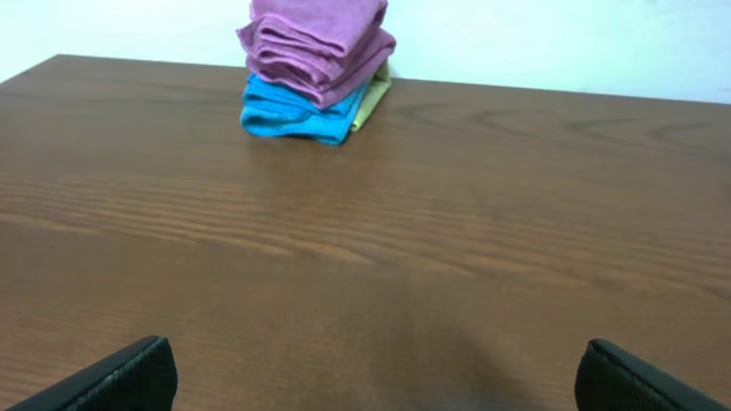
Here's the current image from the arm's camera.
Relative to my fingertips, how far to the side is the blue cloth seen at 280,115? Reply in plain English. Compared with the fingertips, the blue cloth seen at 280,115 sits off to the side by 9.5 cm left.
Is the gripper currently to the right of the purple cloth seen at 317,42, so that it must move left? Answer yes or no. Yes
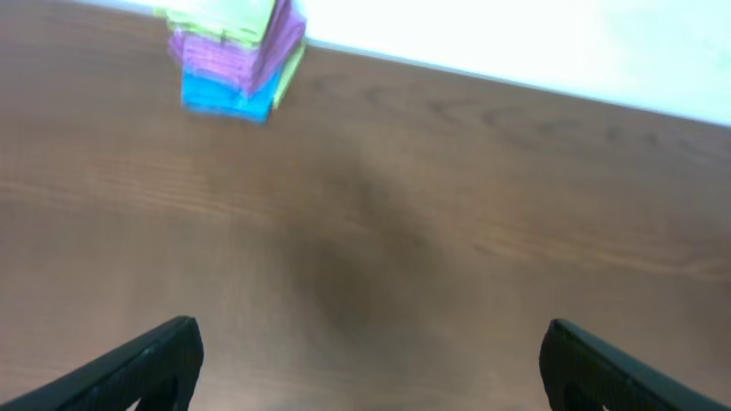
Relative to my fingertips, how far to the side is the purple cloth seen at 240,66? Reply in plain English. Compared with the fingertips, the purple cloth sits off to the side by 15.6 cm left.
